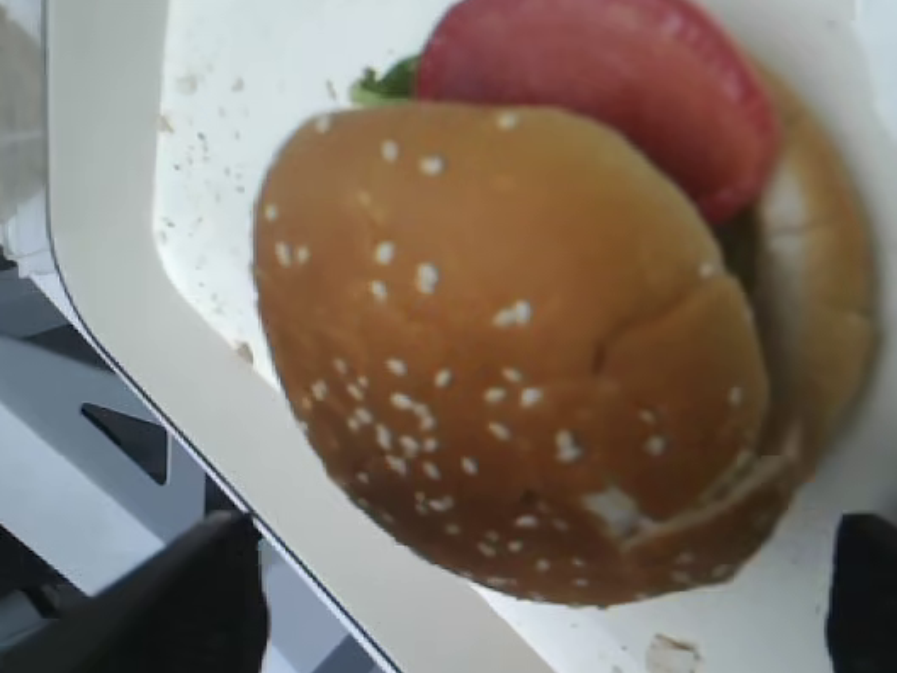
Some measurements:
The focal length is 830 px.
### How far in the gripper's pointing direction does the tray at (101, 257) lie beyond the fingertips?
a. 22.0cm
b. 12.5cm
b

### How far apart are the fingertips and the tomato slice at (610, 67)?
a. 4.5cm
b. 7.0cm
b

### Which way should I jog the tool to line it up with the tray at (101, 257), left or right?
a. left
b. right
a

